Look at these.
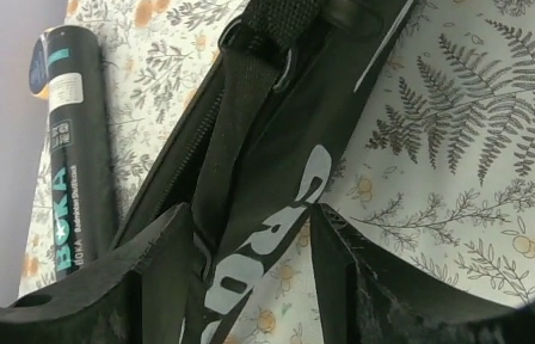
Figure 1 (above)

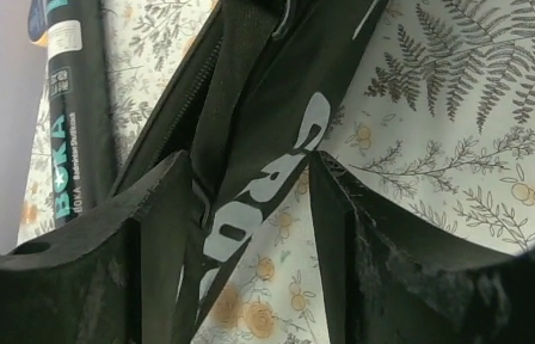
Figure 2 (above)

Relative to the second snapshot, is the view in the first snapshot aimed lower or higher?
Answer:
higher
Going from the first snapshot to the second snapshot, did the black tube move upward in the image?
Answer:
yes
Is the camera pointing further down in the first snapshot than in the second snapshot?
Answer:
no
